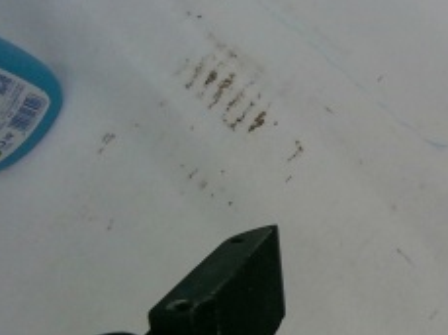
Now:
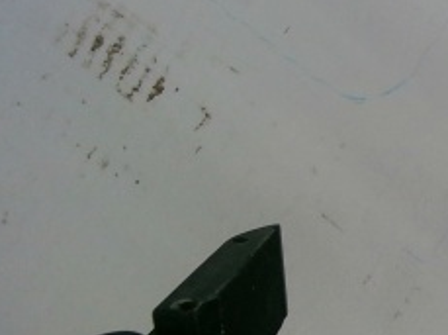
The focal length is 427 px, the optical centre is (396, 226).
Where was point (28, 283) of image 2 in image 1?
[121, 286]
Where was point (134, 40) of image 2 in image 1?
[243, 77]
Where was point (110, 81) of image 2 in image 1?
[218, 111]
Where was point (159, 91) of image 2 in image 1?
[260, 123]
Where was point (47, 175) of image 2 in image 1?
[152, 190]
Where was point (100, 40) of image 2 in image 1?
[214, 75]
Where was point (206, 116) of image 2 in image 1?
[299, 149]
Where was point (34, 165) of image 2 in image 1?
[141, 180]
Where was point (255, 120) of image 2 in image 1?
[343, 157]
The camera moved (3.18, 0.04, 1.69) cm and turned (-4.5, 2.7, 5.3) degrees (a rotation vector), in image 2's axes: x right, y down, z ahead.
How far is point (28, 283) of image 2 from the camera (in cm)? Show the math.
Match in image 1: (121, 286)
Lens distortion: small
Without the rotation = (121, 286) rotated by (4.5, -2.7, -5.3) degrees = (100, 280)
Parallax in x = 100 - 28 = 72 px
Pixels from centre = 100 - 396 = -296 px
Depth = (focal length * move right - pixels from centre * move ahead) / parallax = (427 * 3.18 - (-296) * 1.69) / 72 = (1357.86 - (-500.24)) / 72 = 1858.1 / 72 = 25.8 cm
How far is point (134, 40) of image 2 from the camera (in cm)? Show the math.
Match in image 1: (243, 77)
Lens distortion: small
Without the rotation = (243, 77) rotated by (4.5, -2.7, -5.3) degrees = (199, 52)
Parallax in x = 199 - 134 = 65 px
Pixels from centre = 199 - 396 = -197 px
Depth = (focal length * move right - pixels from centre * move ahead) / parallax = (427 * 3.18 - (-197) * 1.69) / 65 = (1357.86 - (-332.93)) / 65 = 1690.79 / 65 = 26.0 cm
